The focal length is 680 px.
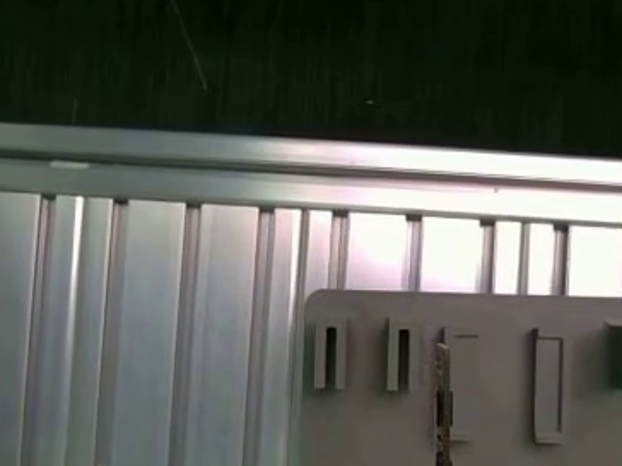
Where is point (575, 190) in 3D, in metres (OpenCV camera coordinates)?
(0.143, -0.024, 0.356)

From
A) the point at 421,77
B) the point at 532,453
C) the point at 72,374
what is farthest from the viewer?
the point at 421,77

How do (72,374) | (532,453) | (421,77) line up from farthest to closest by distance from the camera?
(421,77)
(72,374)
(532,453)

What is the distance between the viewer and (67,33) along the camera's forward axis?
125.6 centimetres

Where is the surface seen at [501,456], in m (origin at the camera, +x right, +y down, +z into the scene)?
(0.099, 0.116, 0.335)

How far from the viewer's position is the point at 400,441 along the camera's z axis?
34.3cm

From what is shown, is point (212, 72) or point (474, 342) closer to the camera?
point (474, 342)

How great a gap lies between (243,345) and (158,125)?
0.92 meters

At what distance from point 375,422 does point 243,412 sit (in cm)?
7.0

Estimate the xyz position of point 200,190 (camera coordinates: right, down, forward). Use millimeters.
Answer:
(-58, -22, 378)

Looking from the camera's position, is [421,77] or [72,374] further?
[421,77]

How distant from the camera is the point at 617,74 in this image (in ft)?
3.73

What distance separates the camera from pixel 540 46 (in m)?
1.16

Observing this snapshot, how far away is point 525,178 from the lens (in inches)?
14.09

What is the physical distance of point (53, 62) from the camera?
125.2 centimetres

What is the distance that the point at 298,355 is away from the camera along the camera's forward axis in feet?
1.18

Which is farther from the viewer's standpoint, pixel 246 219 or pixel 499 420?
pixel 246 219

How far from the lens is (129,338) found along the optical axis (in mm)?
372

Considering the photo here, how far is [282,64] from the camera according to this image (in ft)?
3.96

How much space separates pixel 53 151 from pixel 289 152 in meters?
0.13

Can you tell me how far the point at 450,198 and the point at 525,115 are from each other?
85.8 cm

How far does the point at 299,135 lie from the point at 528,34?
16.98 inches

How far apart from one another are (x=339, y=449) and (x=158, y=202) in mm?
164
